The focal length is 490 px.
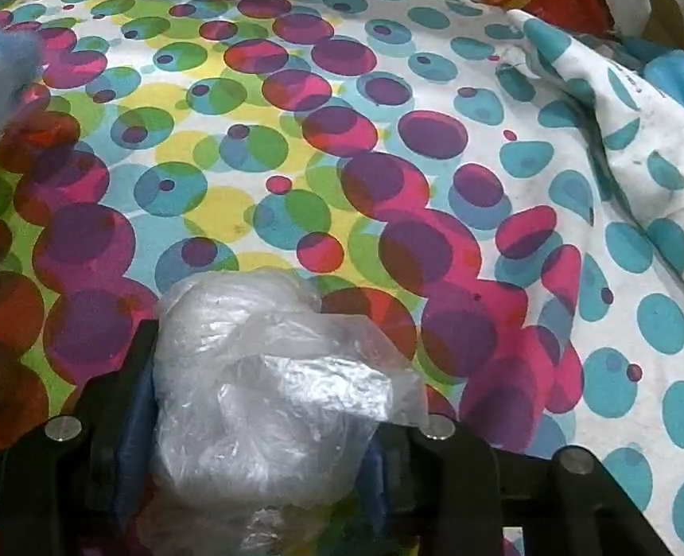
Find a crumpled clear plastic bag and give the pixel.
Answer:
(269, 387)

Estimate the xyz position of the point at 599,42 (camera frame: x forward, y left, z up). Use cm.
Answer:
(25.6, -17.2, 13.8)

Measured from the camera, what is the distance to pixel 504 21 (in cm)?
25.3

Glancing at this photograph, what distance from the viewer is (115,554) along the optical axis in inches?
3.72

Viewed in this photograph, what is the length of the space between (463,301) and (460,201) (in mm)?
41

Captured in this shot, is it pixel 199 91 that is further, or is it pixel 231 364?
pixel 199 91

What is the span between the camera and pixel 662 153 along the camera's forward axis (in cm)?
16.4

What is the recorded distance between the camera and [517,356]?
0.403 feet

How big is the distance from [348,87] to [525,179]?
0.270 ft

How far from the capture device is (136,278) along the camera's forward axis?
13.5cm

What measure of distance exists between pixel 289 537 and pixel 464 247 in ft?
0.343

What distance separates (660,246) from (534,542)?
0.472 feet

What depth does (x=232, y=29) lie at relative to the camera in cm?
20.9

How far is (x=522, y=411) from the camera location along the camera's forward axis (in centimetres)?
11.1

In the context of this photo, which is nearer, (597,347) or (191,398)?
(191,398)

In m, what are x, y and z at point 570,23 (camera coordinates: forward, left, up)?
(0.255, -0.152, 0.149)

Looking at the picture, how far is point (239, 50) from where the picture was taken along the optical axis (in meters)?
0.200

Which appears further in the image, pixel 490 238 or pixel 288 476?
pixel 490 238
